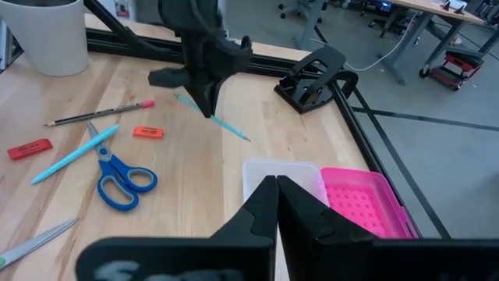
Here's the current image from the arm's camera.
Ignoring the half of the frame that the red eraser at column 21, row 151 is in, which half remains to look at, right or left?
right
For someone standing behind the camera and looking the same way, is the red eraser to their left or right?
left
